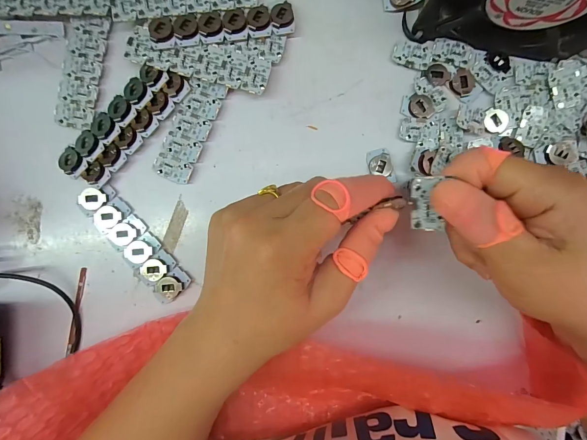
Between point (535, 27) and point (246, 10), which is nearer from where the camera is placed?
point (535, 27)

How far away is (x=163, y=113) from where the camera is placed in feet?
0.771

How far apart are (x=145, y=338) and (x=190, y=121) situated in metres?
0.160

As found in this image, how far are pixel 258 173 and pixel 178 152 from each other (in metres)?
0.063

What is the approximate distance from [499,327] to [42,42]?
1.377ft

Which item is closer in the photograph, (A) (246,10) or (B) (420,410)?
(B) (420,410)

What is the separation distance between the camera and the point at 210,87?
0.235 metres

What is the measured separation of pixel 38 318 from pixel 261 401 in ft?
0.615

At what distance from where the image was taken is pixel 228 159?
238 millimetres

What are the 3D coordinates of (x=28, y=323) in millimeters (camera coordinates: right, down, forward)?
(-209, 82, 247)

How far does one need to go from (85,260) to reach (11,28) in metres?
0.186

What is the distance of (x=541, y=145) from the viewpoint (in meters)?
0.222

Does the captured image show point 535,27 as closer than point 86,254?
Yes

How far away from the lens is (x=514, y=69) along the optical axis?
0.739 feet

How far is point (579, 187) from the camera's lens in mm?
130

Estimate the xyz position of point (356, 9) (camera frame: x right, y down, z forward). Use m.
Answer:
(0.050, -0.166, 0.234)

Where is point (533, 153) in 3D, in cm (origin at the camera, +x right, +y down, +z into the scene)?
(18.4, -5.1, 22.3)

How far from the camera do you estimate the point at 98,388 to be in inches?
8.21

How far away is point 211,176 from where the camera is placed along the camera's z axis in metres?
0.239

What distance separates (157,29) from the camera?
226 mm

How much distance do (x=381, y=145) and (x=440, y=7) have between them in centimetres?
9.9
